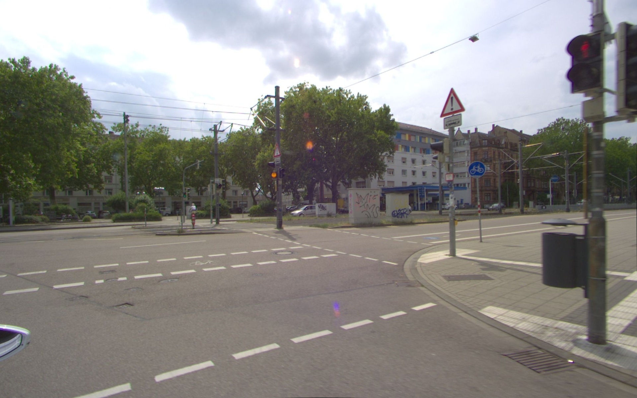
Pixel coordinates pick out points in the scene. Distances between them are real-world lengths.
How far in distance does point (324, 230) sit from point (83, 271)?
11017 mm

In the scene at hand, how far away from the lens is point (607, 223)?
3459mm

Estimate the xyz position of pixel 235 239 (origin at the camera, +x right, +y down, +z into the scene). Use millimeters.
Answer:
(-3408, 1367, 13338)

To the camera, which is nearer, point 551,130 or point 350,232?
point 350,232

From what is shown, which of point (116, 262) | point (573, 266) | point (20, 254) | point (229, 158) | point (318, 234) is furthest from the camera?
point (229, 158)

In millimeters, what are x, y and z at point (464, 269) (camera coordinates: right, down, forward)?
(3354, 1420, 7493)

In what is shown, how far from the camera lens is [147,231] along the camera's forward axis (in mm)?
18240

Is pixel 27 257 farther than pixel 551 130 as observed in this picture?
No

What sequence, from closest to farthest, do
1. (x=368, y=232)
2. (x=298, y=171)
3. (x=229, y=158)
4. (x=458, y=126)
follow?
1. (x=458, y=126)
2. (x=368, y=232)
3. (x=298, y=171)
4. (x=229, y=158)

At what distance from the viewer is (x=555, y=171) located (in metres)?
75.3

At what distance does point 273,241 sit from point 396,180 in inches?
2649

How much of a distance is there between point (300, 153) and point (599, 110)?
45.3 meters

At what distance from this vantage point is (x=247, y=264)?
8.23 metres

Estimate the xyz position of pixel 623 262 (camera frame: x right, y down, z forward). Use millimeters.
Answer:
(6962, 1253, 7437)

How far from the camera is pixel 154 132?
211ft

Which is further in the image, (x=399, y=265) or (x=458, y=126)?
(x=458, y=126)

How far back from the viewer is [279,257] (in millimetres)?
9323

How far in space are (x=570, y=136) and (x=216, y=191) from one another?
83.7 metres

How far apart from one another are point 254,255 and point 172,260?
7.29ft

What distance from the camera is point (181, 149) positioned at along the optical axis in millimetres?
72334

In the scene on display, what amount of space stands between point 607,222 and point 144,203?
136 feet

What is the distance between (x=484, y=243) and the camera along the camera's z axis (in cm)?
1167

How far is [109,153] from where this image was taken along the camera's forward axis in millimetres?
59240
